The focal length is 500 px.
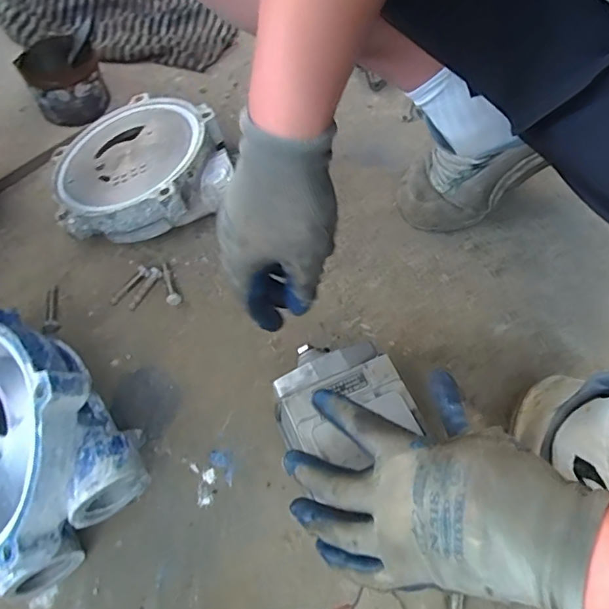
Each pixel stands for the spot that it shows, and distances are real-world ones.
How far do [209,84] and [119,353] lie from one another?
451 mm

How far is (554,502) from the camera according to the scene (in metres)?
0.264

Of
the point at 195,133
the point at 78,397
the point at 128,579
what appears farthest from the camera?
the point at 195,133

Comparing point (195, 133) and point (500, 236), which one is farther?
point (500, 236)

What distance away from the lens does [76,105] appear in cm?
69.3

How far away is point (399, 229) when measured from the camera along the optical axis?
65.7 cm

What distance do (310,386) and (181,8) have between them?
0.724m

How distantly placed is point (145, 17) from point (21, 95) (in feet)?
0.777

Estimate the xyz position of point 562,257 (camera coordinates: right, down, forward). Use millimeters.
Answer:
(337, -62, 647)

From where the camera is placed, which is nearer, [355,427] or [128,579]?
[355,427]

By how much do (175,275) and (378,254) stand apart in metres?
0.256

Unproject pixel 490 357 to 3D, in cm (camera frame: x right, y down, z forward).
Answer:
(21.4, 6.1, 57.3)

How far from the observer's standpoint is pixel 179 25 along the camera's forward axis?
810mm

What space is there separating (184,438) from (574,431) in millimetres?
367

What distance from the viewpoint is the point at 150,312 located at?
583 mm

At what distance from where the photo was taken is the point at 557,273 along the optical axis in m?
0.634

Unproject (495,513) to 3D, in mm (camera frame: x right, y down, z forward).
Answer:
(105, 115, 273)

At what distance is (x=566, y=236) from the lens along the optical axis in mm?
662

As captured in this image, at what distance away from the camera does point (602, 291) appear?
0.623 m

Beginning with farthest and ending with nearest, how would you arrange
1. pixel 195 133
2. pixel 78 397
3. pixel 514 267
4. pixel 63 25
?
pixel 63 25 > pixel 514 267 > pixel 195 133 > pixel 78 397

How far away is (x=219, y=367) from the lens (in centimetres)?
55.6

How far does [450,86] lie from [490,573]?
43.1 centimetres

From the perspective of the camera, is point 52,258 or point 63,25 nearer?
point 52,258
